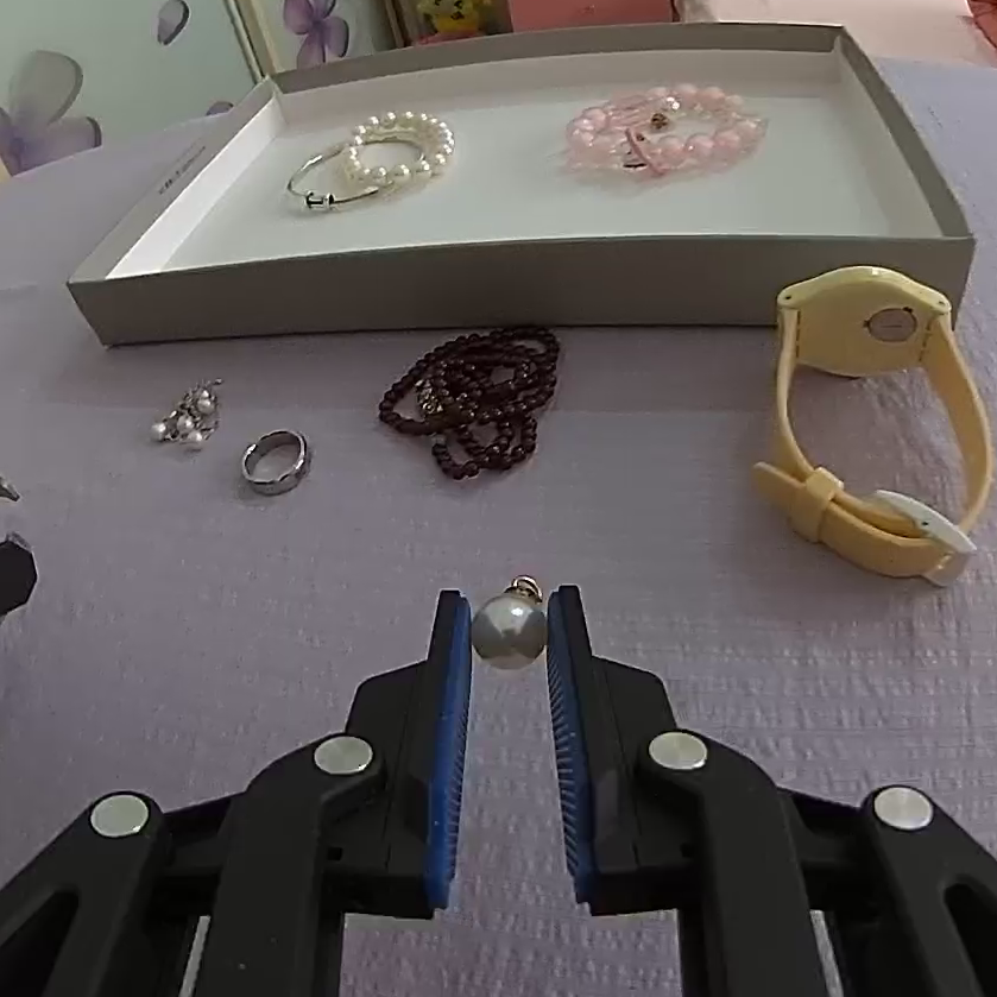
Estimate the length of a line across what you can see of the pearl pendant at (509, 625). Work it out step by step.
Actual size ≈ 1.4 cm
Edges: (509, 585), (509, 668)
Apparent size = 668 - 585 = 83 px
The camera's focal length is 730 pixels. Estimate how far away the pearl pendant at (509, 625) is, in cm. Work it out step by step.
Depth = focal length * actual size / apparent size = 730 * 1.4 / 83 = 12.3 cm
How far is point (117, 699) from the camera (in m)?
0.17
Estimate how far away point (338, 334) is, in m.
0.25
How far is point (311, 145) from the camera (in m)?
0.37
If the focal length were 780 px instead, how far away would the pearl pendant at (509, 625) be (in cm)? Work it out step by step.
Depth = focal length * actual size / apparent size = 780 * 1.4 / 83 = 13.2 cm
